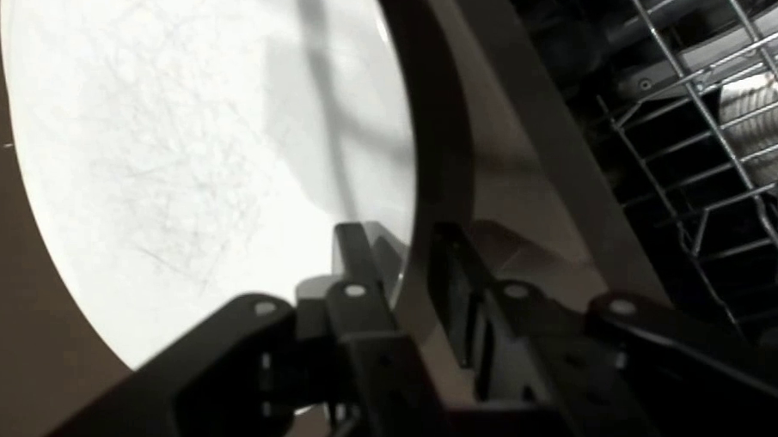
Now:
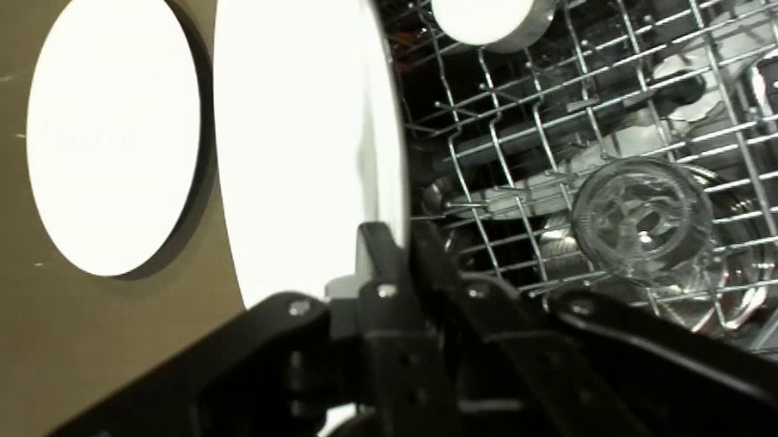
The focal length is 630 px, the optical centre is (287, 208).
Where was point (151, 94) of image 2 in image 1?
[229, 23]
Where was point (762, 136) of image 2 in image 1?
out of view
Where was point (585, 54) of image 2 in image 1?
out of view
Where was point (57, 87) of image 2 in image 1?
[45, 61]
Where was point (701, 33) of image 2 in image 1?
out of view
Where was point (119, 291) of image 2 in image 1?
hidden
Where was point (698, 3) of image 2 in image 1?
out of view
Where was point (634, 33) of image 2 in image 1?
out of view
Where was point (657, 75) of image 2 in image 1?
out of view
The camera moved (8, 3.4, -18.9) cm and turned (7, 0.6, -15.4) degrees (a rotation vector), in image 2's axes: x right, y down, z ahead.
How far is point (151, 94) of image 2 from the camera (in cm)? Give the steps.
Match in image 1: (229, 23)
Lens distortion: small
Corrected for the turn = (229, 23) rotated by (-7, -0.6, 15.4) degrees = (264, 94)
Parallax in x = 264 − 151 = 113 px
Pixels from centre = 264 − 287 = -23 px
Depth = (focal length × move right − pixels from centre × move ahead) / parallax = (630 × 8 − (-23) × (-18.9)) / 113 = (5040 − 434.7) / 113 = 4605.3 / 113 = 40.8 cm
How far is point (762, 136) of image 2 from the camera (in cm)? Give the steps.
Match in image 1: out of view, so can't triangulate
Depth by eye ≈ 47.7 cm
